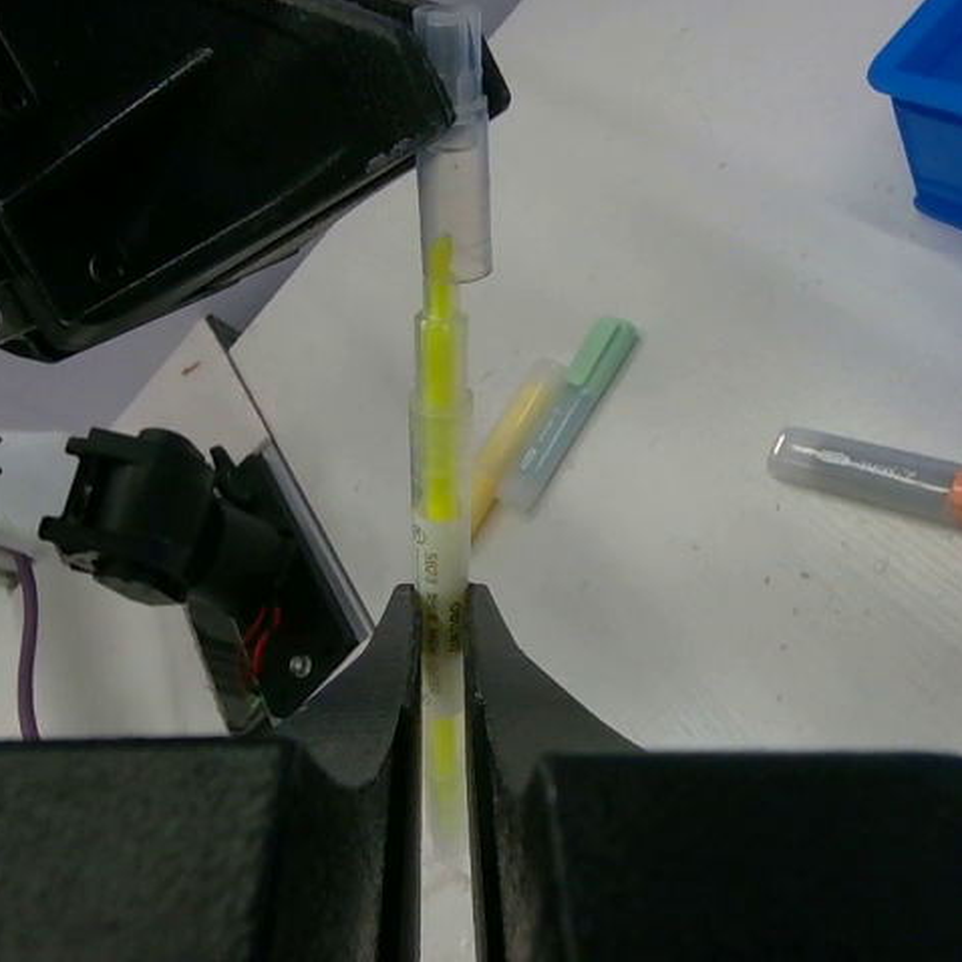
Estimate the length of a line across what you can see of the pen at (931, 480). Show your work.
True size ≈ 2.3 cm
Edges: (923, 518), (936, 459)
Size in the image = √((936 - 923)² + (518 - 459)²) = 60 px
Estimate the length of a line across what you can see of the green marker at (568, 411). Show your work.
True size ≈ 11.5 cm
Edges: (513, 506), (622, 320)
Size in the image = √((622 - 513)² + (506 - 320)²) = 216 px
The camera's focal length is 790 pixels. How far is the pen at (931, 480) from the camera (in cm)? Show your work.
Depth = focal length × true size / size in the image = 790 × 2.3 / 60 = 30.3 cm
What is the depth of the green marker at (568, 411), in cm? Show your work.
Depth = focal length × true size / size in the image = 790 × 11.5 / 216 = 42.1 cm
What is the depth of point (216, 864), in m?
0.03
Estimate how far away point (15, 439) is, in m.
0.41
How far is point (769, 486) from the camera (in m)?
0.35
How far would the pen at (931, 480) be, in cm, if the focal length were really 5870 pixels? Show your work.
Depth = focal length × true size / size in the image = 5870 × 2.3 / 60 = 225.0 cm
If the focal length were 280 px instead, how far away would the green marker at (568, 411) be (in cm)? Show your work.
Depth = focal length × true size / size in the image = 280 × 11.5 / 216 = 14.9 cm
